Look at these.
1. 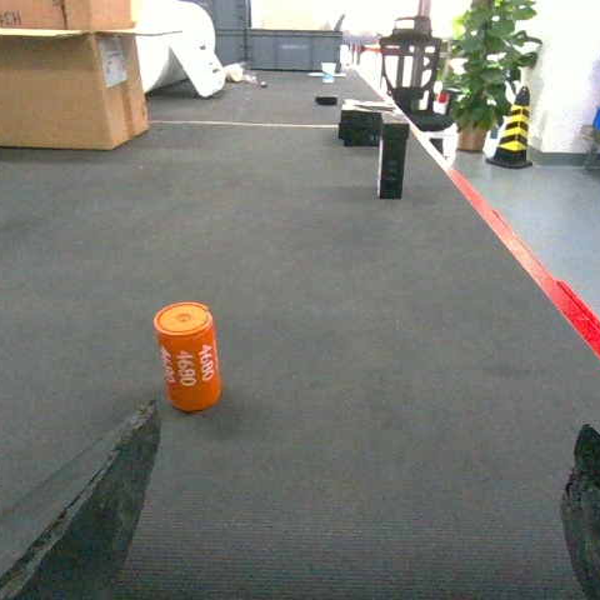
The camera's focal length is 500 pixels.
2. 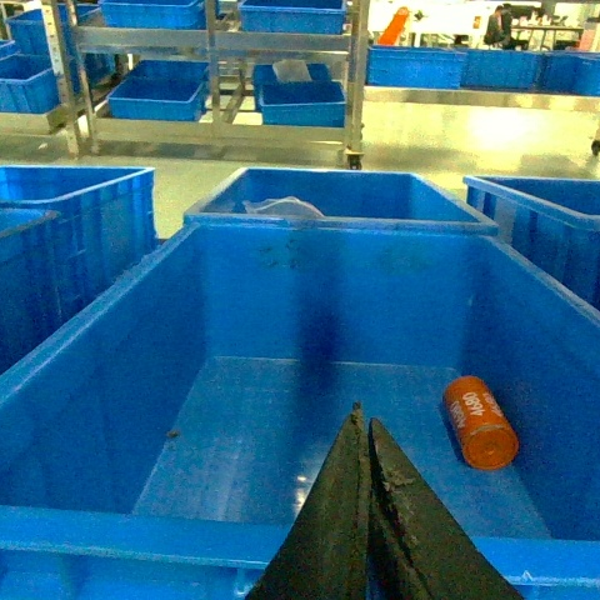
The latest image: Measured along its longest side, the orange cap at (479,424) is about 88mm.
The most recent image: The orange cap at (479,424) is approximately 43mm in width.
